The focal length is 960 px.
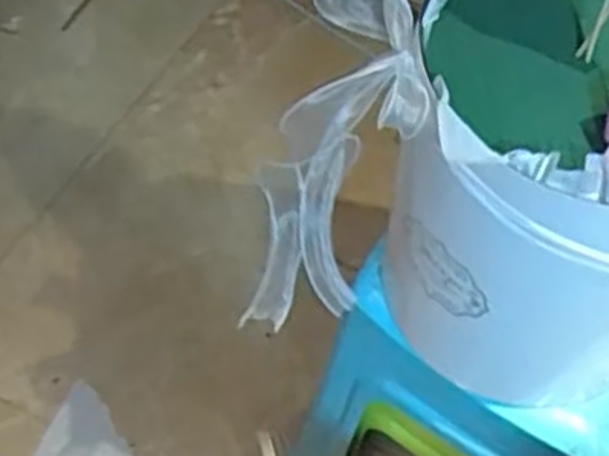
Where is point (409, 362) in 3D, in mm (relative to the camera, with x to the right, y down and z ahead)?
(79, 101, 724)

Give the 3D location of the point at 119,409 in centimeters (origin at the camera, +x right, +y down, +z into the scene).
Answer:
(-21.5, 21.2, 114.0)

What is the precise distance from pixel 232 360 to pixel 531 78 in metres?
0.68

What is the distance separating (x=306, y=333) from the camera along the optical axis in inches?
45.42

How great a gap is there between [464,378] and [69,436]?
22.42 inches

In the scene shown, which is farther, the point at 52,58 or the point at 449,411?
the point at 52,58

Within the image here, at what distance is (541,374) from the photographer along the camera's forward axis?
69.5 centimetres

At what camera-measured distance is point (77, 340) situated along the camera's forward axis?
119.6cm

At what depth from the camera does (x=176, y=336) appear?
3.904 feet

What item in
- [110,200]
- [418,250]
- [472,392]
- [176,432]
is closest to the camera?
[418,250]

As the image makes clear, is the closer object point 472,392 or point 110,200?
point 472,392

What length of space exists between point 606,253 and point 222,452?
2.222 feet

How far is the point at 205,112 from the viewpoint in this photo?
1.41m

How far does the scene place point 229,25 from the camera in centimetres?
149.8

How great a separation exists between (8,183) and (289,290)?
2.466 ft

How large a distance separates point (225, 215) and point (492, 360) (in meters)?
0.65

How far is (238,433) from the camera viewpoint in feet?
3.67

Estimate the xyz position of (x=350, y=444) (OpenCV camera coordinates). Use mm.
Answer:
(42, 196, 876)

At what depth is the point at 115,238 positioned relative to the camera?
1.28 metres

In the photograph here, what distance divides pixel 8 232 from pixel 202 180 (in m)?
0.26

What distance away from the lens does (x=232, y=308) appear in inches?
47.50

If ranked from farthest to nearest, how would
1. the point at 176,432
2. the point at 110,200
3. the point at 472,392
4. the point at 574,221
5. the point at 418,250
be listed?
the point at 110,200 > the point at 176,432 > the point at 472,392 > the point at 418,250 > the point at 574,221

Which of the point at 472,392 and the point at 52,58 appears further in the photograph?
the point at 52,58
